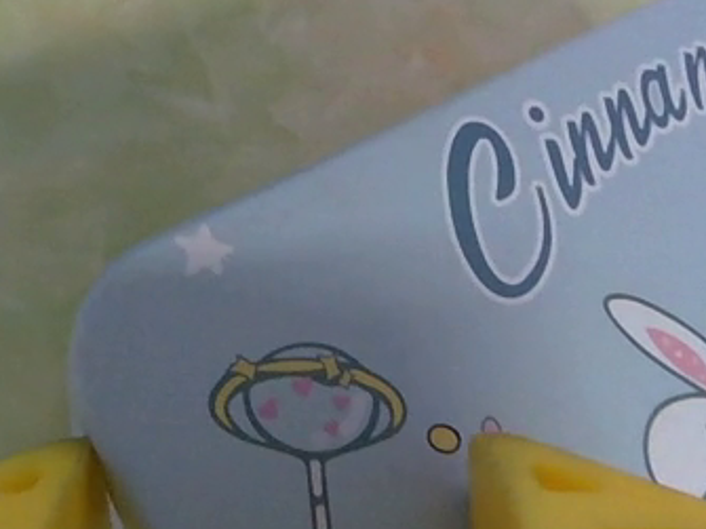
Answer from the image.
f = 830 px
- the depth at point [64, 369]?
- The camera is separated from point [64, 369] by 15.6 cm.
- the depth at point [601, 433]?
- The camera is separated from point [601, 433] by 11.2 cm.
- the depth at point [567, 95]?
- The camera is separated from point [567, 95] by 12.2 cm.
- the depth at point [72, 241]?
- The camera is separated from point [72, 241] by 16.2 cm.
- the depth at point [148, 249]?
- The camera is separated from point [148, 249] by 9.8 cm.
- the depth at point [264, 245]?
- The camera is separated from point [264, 245] by 10.2 cm.
